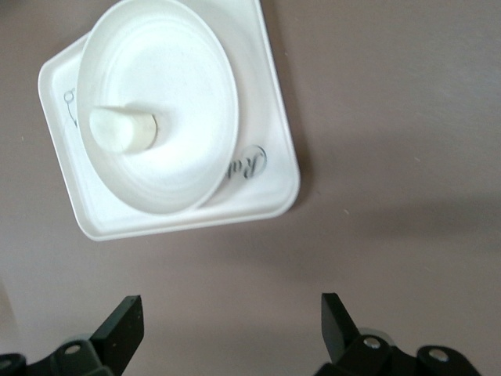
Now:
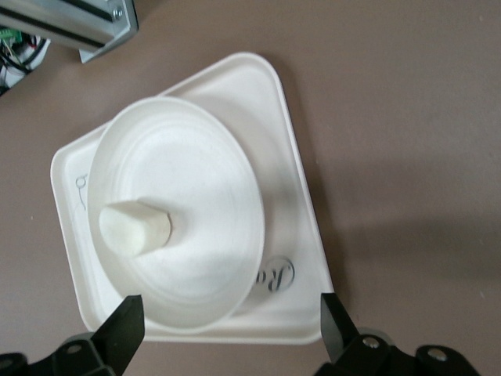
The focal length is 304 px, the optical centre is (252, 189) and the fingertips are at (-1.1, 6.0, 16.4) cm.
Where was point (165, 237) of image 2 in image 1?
[151, 136]
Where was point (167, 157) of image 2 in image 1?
[150, 61]
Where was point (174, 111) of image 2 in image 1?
[156, 12]
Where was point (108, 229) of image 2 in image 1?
[98, 127]
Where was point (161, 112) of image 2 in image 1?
[144, 14]
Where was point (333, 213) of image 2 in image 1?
[300, 102]
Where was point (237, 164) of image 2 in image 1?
[215, 61]
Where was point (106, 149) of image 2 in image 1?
[92, 55]
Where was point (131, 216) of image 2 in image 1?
[120, 113]
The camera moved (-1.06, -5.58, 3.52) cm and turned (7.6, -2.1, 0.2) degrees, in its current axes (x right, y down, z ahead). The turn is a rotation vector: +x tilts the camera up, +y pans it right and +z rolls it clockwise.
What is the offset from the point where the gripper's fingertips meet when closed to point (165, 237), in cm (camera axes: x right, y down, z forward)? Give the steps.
Match in image 1: (151, 136)
Lens distortion: small
Corrected for the turn = (151, 136) rotated by (-7.6, 2.1, -0.2) degrees = (164, 178)
Parallax in y = 178 − 237 = -59 px
Pixels from centre = 178 − 189 = -11 px
Depth = (focal length × move down − pixels from centre × move ahead) ÷ parallax = (304 × (-5.58) − (-11) × 3.52) ÷ (-59) = (-1696.32 − (-38.72)) ÷ (-59) = -1657.6 ÷ (-59) = 28.1 cm
Right of the camera = (x − centre x) × depth ÷ focal length = (165 − 252) × 28.1 ÷ 304 = -8.0 cm
Down from the camera = (y − centre y) × depth ÷ focal length = (237 − 189) × 28.1 ÷ 304 = 4.4 cm
From the fingertips = (right, down, depth) − fingertips = (-8.0, 4.4, 28.1) − (-1.1, 6.0, 16.4) = (-6.9, -1.6, 11.7) cm
If I closed now, would that point be between the fingertips? no
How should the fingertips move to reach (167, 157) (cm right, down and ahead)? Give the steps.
Match in image 1: (150, 61)
Lens distortion: small
Corrected for the turn = (150, 61) rotated by (-7.6, 2.1, -0.2) degrees = (166, 108)
Parallax in y = 108 − 157 = -49 px
Pixels from centre = 108 − 189 = -81 px
Depth = (focal length × move down − pixels from centre × move ahead) ÷ parallax = (304 × (-5.58) − (-81) × 3.52) ÷ (-49) = (-1696.32 − (-285.12)) ÷ (-49) = -1411.2 ÷ (-49) = 28.8 cm
Right of the camera = (x − centre x) × depth ÷ focal length = (167 − 252) × 28.8 ÷ 304 = -8.1 cm
Down from the camera = (y − centre y) × depth ÷ focal length = (157 − 189) × 28.8 ÷ 304 = -3.0 cm
From the fingertips = (right, down, depth) − fingertips = (-8.1, -3.0, 28.8) − (-1.1, 6.0, 16.4) = (-7.0, -9.0, 12.4) cm
If I closed now, would that point be between the fingertips? no
